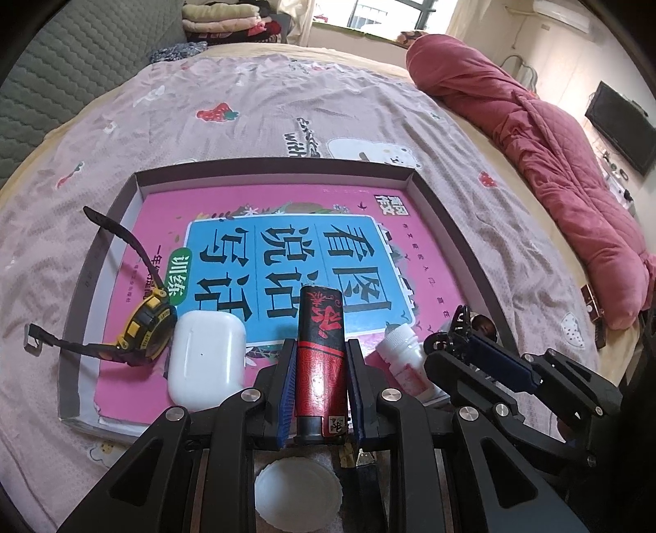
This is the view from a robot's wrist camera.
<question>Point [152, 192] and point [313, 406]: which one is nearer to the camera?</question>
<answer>point [313, 406]</answer>
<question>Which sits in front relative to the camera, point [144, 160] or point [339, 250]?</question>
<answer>point [339, 250]</answer>
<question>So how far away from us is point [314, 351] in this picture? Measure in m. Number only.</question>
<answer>0.109</answer>
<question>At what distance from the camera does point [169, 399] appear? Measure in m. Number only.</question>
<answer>0.118</answer>
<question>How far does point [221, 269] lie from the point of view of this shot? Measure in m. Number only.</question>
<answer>0.174</answer>
